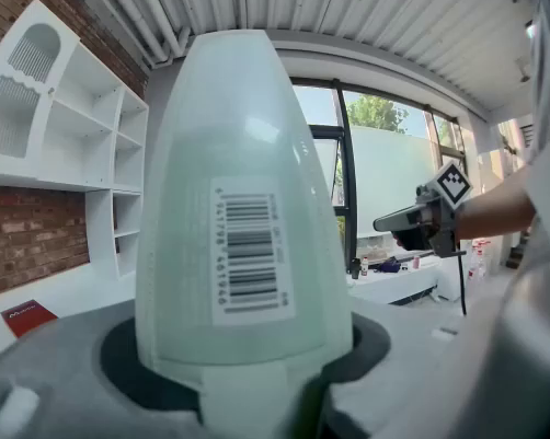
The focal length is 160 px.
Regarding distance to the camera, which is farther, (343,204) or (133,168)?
(343,204)

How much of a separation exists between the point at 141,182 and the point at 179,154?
1.167 metres

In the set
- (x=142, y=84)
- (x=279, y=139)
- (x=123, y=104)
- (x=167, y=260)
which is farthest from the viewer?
(x=142, y=84)

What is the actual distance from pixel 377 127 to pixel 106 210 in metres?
2.658

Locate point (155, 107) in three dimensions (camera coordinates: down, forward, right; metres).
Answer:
(-1.065, 1.117, -1.101)

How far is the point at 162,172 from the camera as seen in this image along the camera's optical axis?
6.7 centimetres

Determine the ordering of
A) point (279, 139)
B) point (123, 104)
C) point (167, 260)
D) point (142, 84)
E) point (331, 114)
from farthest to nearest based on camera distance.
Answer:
point (331, 114)
point (142, 84)
point (123, 104)
point (279, 139)
point (167, 260)

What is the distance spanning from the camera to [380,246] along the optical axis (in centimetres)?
191.4

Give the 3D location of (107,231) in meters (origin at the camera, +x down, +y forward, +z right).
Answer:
(0.075, 0.609, -0.864)

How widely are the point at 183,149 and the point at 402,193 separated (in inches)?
96.11

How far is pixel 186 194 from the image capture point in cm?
6.7

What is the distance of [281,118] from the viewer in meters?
0.089

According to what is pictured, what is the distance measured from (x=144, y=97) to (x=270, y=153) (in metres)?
1.958

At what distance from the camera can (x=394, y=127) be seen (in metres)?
1.789

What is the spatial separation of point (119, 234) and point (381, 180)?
7.988ft

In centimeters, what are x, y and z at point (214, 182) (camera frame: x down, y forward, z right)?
(-1.7, 7.1, -2.8)

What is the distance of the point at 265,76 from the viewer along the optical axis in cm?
9.6

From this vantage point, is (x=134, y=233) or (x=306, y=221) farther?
(x=134, y=233)

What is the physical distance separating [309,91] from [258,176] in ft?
7.252

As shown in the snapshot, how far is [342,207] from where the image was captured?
173.8 centimetres

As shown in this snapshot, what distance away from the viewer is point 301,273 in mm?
70

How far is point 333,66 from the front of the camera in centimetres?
139.3

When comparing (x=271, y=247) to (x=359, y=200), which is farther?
(x=359, y=200)
